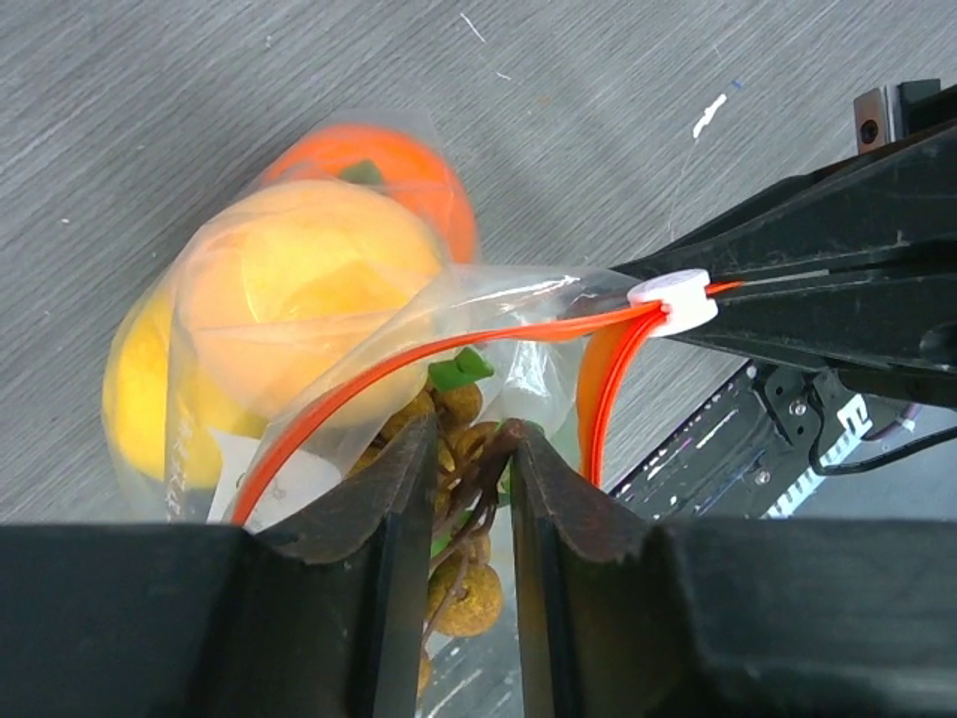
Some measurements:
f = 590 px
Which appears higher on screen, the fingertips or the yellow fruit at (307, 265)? the yellow fruit at (307, 265)
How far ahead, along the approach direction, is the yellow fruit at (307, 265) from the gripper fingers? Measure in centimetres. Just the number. 4.0
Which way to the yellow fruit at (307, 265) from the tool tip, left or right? left
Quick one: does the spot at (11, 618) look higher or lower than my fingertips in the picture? lower
